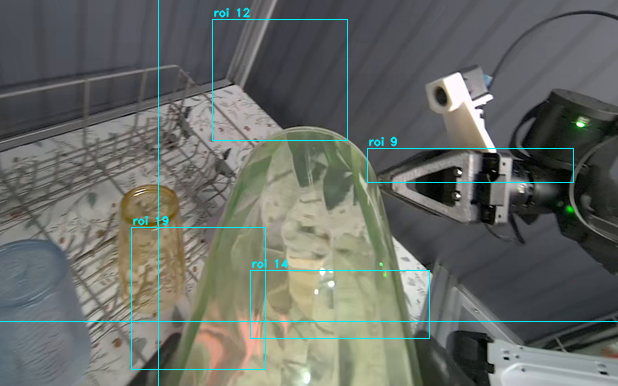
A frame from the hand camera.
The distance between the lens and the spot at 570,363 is 44 centimetres.
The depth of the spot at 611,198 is 32 centimetres.
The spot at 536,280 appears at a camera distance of 73 centimetres.
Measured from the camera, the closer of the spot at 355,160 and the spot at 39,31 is the spot at 355,160.
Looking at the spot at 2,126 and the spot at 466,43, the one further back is the spot at 466,43.
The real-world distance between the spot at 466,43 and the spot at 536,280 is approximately 51 centimetres.
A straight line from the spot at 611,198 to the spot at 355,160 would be 33 centimetres long.
